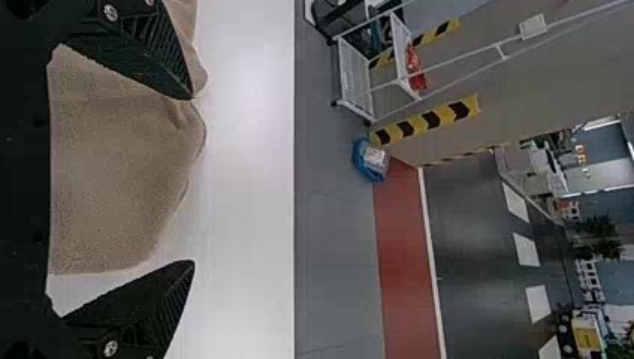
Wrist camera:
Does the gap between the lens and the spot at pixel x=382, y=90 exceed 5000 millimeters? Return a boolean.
False
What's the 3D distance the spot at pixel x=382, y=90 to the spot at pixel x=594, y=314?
I get 753.3 centimeters.
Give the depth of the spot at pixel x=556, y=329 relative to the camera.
Somewhere near 673.0 centimeters.
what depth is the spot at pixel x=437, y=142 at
It's 246.7 centimeters away.
